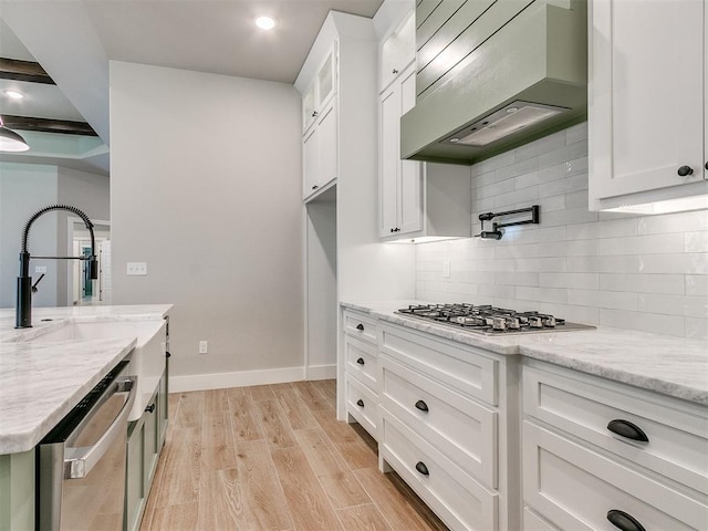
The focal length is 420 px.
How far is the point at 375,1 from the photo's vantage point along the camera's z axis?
2949 millimetres

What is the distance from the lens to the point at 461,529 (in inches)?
63.4

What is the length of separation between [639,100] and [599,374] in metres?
0.85

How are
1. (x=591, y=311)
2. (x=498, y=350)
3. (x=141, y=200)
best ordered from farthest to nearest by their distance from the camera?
(x=141, y=200), (x=591, y=311), (x=498, y=350)

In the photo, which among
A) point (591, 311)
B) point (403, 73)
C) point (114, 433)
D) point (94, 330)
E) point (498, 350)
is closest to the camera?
point (114, 433)

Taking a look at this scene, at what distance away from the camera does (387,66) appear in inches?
120

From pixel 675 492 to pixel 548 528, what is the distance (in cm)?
47

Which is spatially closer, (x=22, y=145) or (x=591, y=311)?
(x=591, y=311)

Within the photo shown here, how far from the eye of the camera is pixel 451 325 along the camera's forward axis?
1753mm

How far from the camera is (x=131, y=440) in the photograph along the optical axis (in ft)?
5.22

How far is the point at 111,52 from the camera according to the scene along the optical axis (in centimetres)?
364

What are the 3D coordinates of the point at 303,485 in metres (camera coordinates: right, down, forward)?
(-0.27, 1.16, 2.25)

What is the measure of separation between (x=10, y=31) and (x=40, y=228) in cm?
426

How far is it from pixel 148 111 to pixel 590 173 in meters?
3.78

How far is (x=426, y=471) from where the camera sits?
186cm

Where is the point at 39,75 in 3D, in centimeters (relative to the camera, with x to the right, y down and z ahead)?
(-305, -184, 411)

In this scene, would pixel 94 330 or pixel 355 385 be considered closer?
pixel 94 330

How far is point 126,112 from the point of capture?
3.82 meters

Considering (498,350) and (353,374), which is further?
(353,374)

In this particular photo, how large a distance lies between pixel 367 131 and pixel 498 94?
165 cm

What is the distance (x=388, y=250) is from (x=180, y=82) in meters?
2.58

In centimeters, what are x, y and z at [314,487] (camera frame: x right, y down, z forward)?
(-21, 116, 222)

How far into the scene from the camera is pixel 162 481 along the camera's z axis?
228 cm
